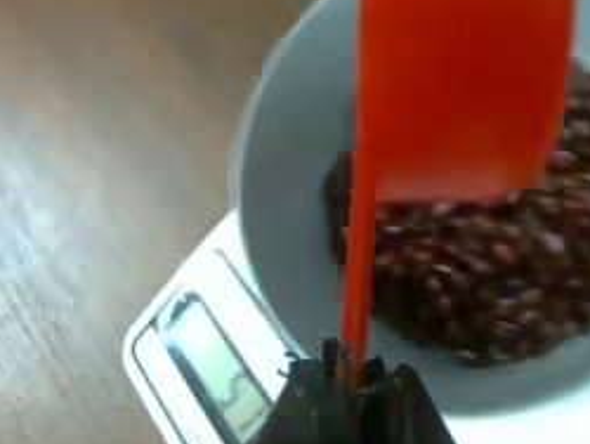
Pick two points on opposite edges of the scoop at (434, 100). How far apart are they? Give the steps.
Real size ≈ 2.6 cm
Edges: (357, 96), (562, 108)
Apparent size = √((562 − 357)² + (108 − 96)²) = 205 px
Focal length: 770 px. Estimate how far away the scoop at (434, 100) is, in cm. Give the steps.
Depth = focal length × real size / apparent size = 770 × 2.6 / 205 = 9.8 cm
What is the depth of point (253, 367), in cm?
26.0
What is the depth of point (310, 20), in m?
0.211
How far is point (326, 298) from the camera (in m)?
0.207
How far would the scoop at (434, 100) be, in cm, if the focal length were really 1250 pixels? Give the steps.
Depth = focal length × real size / apparent size = 1250 × 2.6 / 205 = 15.9 cm
